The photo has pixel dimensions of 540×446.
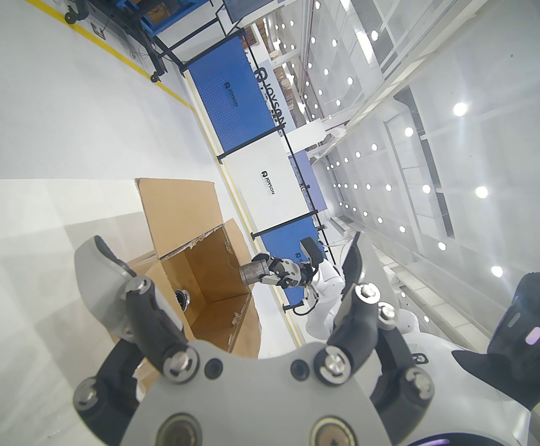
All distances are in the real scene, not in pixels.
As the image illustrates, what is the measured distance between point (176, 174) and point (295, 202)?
181.4cm

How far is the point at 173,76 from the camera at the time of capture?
2748 millimetres

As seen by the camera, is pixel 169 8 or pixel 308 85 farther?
pixel 308 85

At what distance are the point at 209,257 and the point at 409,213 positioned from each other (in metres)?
6.57

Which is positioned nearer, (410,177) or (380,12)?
(380,12)

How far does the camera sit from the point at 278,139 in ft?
9.84

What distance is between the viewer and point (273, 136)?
3.01 metres

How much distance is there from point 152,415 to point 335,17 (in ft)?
23.48

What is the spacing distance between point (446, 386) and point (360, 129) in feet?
23.47

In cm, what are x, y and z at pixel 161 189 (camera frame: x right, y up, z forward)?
(-15.6, 5.9, 32.4)

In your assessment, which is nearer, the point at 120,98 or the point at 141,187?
the point at 141,187

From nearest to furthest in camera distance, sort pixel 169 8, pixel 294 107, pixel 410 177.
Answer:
pixel 169 8, pixel 410 177, pixel 294 107

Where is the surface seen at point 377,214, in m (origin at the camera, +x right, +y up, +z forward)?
(4.140, 0.425, 6.913)

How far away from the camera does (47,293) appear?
0.27 meters

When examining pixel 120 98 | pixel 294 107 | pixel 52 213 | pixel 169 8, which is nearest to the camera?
pixel 52 213

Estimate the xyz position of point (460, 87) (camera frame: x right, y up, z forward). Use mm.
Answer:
(3660, 2504, 3269)

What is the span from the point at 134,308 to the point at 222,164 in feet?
11.18

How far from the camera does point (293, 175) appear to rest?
10.022 ft

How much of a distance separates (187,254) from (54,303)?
352 millimetres

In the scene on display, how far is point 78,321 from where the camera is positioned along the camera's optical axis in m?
0.30

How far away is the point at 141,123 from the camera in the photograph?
172.8 cm

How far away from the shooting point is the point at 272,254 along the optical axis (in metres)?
3.42

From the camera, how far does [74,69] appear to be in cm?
120.2
